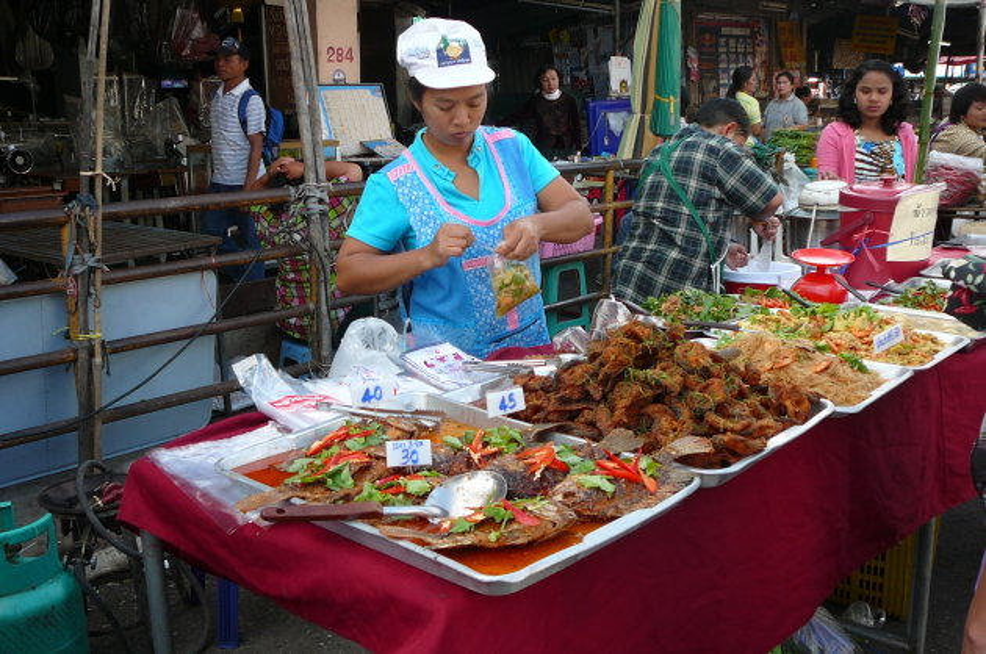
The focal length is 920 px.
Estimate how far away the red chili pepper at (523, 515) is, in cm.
156.5
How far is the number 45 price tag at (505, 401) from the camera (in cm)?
217.0
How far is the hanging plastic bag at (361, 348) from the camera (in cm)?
260.5
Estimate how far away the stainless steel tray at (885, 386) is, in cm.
252.1
